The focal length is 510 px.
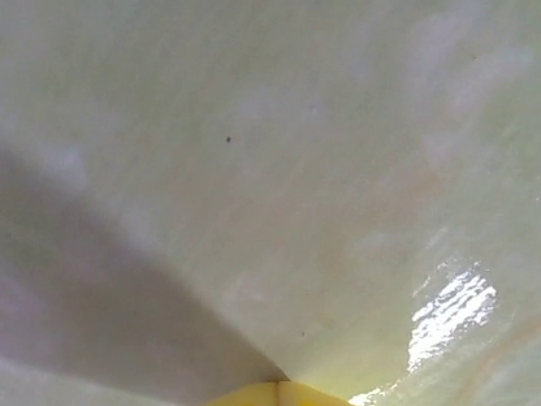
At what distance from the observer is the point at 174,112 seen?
6.6cm

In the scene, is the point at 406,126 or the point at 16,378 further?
the point at 16,378

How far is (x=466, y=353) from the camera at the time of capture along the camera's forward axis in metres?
0.081

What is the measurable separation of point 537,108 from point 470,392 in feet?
0.163

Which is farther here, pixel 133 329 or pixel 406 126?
pixel 133 329

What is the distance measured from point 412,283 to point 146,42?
0.164 feet

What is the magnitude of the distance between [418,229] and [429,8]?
0.029m

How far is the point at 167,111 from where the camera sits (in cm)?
6.6

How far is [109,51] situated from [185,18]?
1.1 cm

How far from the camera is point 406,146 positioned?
0.213 feet

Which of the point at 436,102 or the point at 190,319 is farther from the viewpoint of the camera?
the point at 190,319

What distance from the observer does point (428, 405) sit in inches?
3.44

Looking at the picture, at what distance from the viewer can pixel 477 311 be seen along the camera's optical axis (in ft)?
0.251

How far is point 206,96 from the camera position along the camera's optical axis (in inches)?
2.55

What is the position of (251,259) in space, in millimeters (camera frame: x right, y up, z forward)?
(-3, -9, 76)

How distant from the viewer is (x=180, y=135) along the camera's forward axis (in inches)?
2.67

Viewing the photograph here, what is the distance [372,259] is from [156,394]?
0.163 ft

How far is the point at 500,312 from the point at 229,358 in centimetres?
4.4

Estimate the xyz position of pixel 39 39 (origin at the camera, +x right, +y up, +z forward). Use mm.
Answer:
(-29, 21, 63)

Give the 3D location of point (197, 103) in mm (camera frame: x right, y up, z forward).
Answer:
(-9, 13, 65)

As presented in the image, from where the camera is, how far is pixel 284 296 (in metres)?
0.079
